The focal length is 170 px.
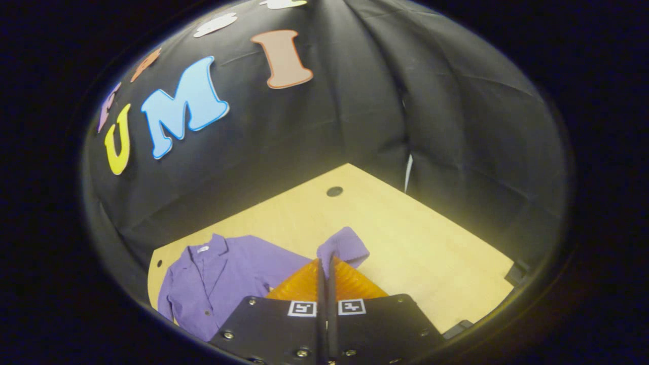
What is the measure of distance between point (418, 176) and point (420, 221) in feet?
1.184

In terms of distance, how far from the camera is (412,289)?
200 millimetres

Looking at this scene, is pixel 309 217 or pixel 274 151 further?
pixel 274 151

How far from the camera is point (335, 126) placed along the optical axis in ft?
1.814

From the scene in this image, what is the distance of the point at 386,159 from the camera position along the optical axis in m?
0.612

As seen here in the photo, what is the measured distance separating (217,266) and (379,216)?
0.460 meters

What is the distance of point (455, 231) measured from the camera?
0.861 feet

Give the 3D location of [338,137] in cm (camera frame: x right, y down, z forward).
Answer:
(4.9, -20.8, 57.9)

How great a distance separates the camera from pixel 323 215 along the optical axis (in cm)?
43.6

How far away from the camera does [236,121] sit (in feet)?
1.326

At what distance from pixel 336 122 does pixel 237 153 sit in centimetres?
36.1

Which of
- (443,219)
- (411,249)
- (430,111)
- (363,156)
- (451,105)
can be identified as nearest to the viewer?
(411,249)

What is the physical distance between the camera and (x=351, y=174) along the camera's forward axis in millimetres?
589

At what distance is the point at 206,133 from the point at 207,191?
0.232 metres

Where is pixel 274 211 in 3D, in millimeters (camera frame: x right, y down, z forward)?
(-166, 91, 505)

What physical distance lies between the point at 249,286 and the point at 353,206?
34.8 centimetres

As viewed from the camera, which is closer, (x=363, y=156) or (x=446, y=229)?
(x=446, y=229)

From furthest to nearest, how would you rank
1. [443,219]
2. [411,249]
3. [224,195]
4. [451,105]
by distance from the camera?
1. [224,195]
2. [451,105]
3. [443,219]
4. [411,249]

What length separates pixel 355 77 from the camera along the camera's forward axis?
1.457 ft

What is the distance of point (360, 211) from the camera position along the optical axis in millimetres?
414

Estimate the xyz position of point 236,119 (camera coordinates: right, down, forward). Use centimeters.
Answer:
(-27.1, -23.1, 40.2)

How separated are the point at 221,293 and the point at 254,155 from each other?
46.4 cm

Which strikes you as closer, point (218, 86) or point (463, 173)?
point (218, 86)
